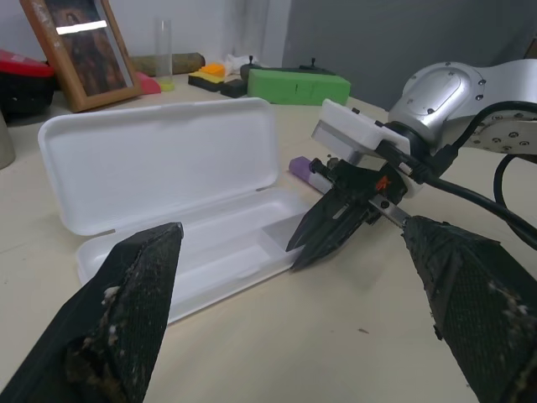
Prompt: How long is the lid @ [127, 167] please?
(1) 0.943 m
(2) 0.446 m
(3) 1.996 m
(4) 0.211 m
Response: 4

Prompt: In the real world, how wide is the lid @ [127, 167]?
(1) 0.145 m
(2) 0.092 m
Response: 2

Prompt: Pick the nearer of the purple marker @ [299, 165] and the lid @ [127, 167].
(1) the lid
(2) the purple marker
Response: 1

